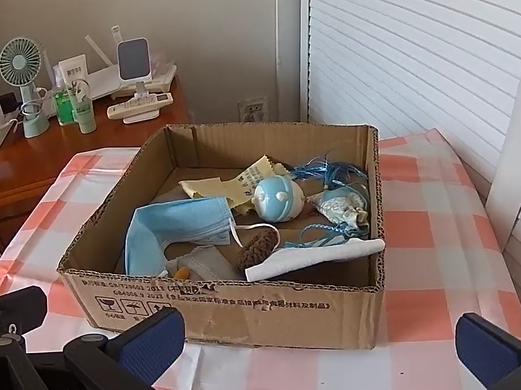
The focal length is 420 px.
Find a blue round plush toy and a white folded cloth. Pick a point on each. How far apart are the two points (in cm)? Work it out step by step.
Blue round plush toy: pixel (278, 198), depth: about 39.5 cm
White folded cloth: pixel (319, 258), depth: about 28.3 cm
Gap across the image: about 6.0 cm
Depth gap = 39.5 - 28.3 = 11.2 cm
Straight-line distance = sqrt(gap across the image^2 + depth gap^2) = sqrt(6.0^2 + 11.2^2) = 12.7 cm
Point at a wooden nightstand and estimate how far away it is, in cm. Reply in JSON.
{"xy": [42, 156], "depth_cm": 66.6}
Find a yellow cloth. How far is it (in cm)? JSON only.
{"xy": [229, 185], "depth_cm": 47.0}
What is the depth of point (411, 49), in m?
0.61
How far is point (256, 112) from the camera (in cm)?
116.1
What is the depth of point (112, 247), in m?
0.37
